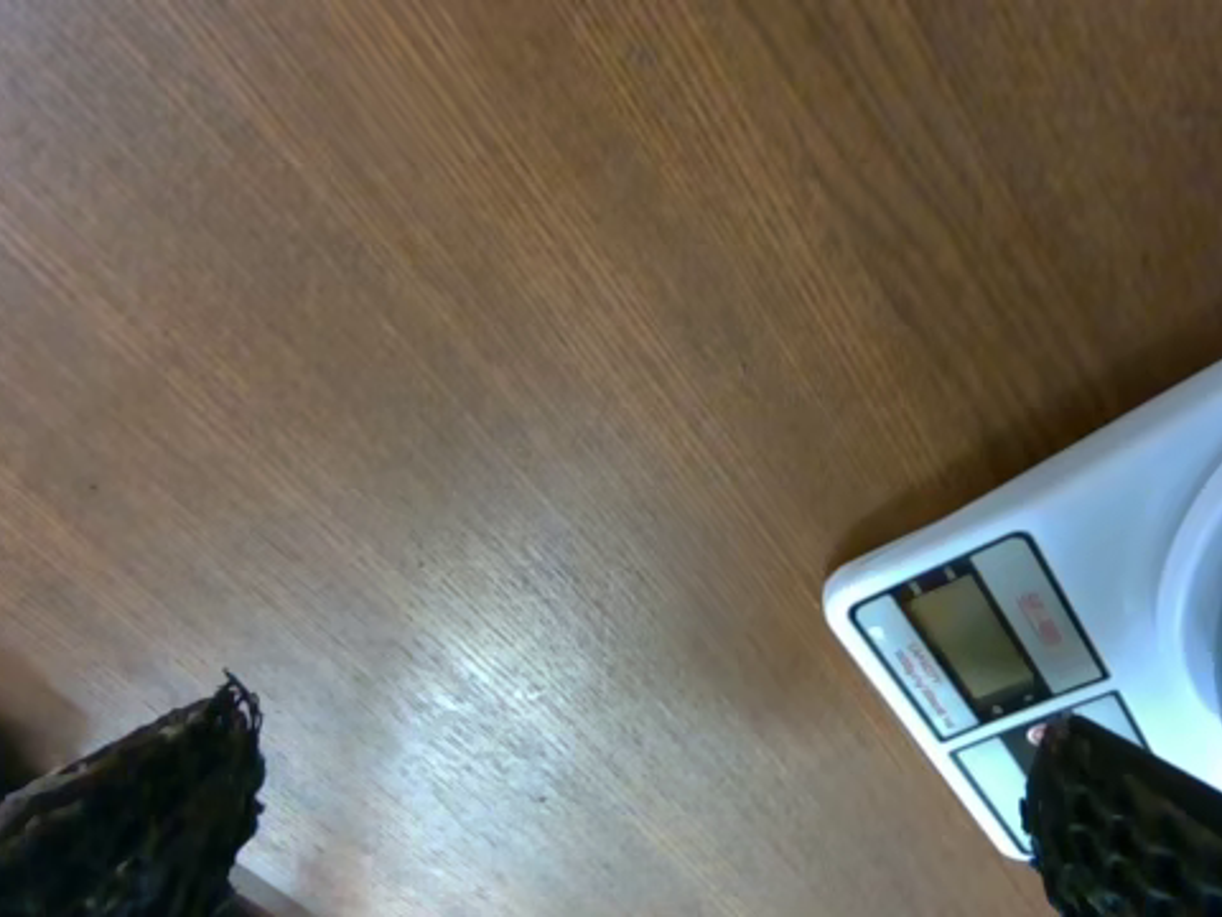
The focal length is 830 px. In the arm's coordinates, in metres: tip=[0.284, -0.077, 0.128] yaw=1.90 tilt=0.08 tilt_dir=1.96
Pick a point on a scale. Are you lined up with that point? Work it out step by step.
Scale: at (1032, 612)
Going straight down, the gripper lands at: (614, 357)
Offset right in the picture ~ 0.121 m
Offset up in the picture ~ -0.072 m
Picture right, in the arm's axes = (cos(yaw), sin(yaw)) = (cos(1.90), sin(1.90)) = (-0.323, 0.946)
Picture up, in the arm's axes = (-sin(yaw), cos(yaw)) = (-0.946, -0.323)
Move = offset right * picture right + offset up * picture up = 0.121 * (-0.323, 0.946) + (-0.072) * (-0.946, -0.323) = (0.029, 0.138) m
New position = tip + move = (0.284, -0.077) + (0.029, 0.138) = (0.313, 0.061) m
Distance to move = sqrt(0.029**2 + 0.138**2) = 0.141 m
Lined up (within 0.02 m)? 0.141 >= 0.02, so no
